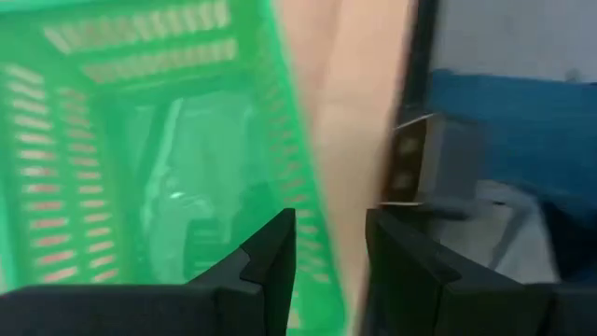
How much lateral travel brings the tool tip in line with the green basket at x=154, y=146?
a) right 9.0 centimetres b) left 9.0 centimetres
Answer:
b
how far do the fingers have to go forward to get to the green basket
a) 12.0 centimetres b) 6.2 centimetres
Answer:
b
Is it an upward or downward move in the gripper's image to point at the green basket?
a) up b) down
Answer:
a
